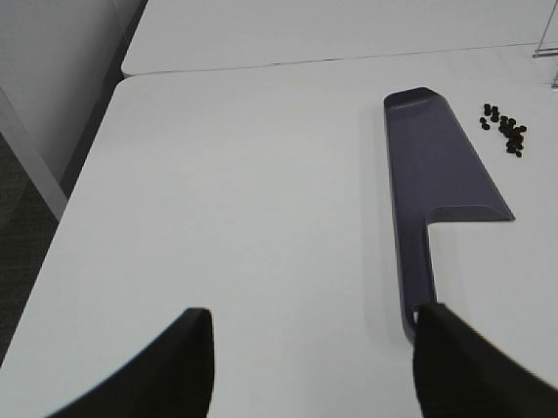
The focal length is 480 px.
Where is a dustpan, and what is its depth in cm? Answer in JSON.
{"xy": [432, 178], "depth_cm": 48.8}
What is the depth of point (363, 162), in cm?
51.0
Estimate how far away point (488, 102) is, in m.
0.564
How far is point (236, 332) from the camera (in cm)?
39.0
